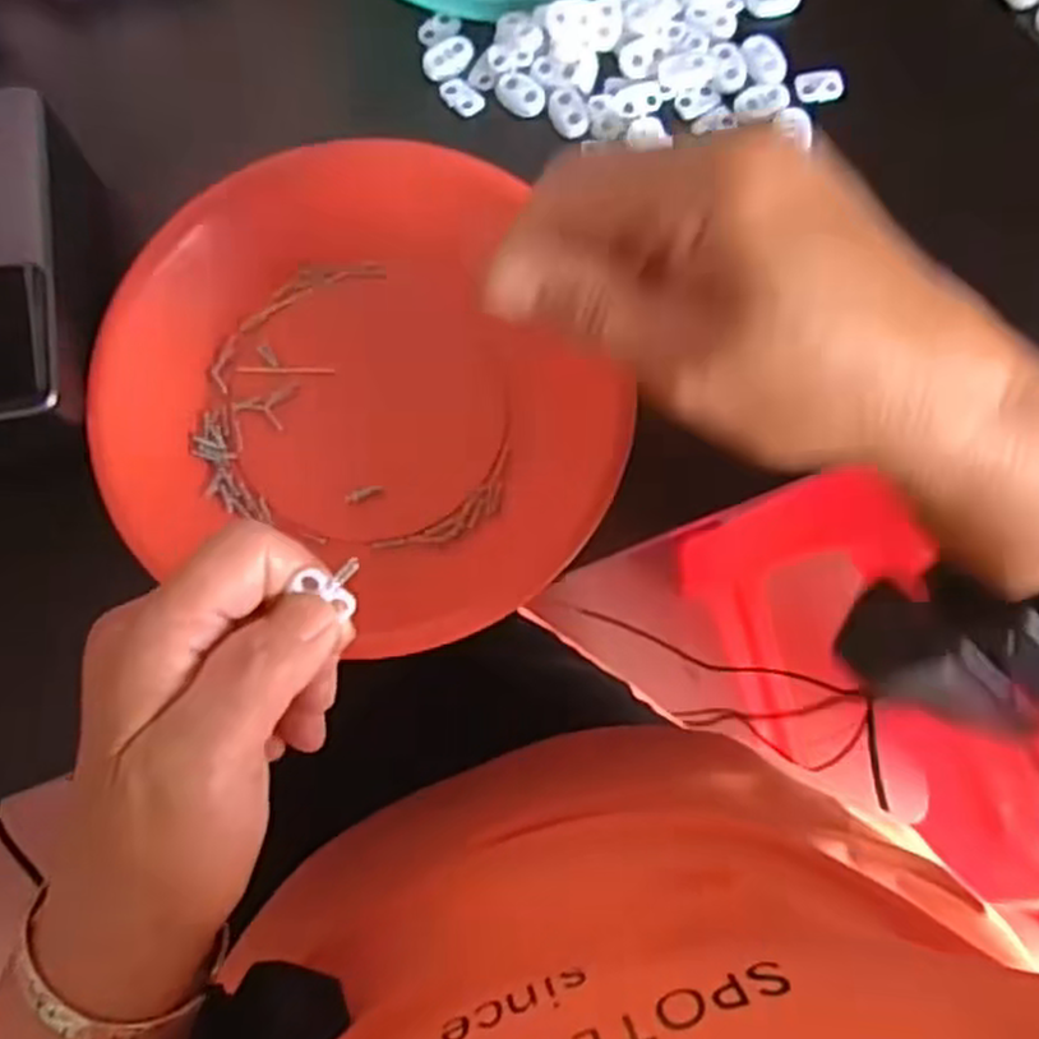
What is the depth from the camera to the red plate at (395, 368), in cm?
35.7
